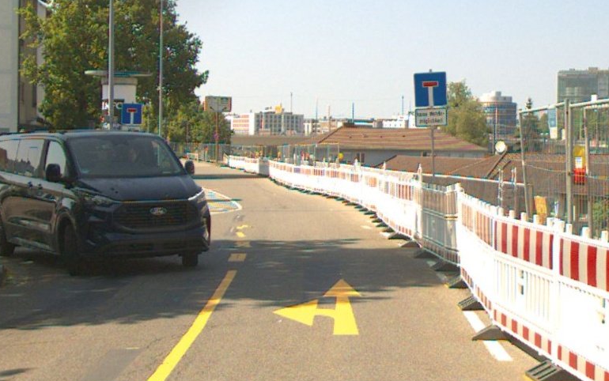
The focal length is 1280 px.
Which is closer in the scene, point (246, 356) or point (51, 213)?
point (246, 356)

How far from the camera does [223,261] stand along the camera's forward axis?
64.1ft

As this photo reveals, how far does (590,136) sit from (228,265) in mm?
8670

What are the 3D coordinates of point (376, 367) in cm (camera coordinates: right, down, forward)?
(55, 129, 973)

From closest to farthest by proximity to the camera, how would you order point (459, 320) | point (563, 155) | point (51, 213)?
point (563, 155) < point (459, 320) < point (51, 213)

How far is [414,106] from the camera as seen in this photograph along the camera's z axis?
22884 mm

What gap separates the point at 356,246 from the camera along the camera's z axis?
72.7 feet

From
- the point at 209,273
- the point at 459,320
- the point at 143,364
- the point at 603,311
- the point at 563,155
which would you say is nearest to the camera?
the point at 603,311

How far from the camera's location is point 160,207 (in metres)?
18.0

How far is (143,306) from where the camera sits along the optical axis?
14.3 m

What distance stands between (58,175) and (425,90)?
7.43 meters

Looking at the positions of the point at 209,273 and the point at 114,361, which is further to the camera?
the point at 209,273

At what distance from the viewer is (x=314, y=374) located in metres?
9.45

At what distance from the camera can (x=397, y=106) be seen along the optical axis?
23.3m

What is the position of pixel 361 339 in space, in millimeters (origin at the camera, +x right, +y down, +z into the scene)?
(505, 1247, 11194)

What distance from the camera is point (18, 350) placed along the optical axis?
444 inches

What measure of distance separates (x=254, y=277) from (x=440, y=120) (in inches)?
289

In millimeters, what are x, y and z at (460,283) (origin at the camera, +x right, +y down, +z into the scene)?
(1910, 1081, 15525)

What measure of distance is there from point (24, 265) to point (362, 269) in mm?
5478

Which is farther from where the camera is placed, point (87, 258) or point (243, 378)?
point (87, 258)

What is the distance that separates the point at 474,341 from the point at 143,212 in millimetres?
8091

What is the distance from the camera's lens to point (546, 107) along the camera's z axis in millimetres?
12498

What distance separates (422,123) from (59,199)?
7.32 m
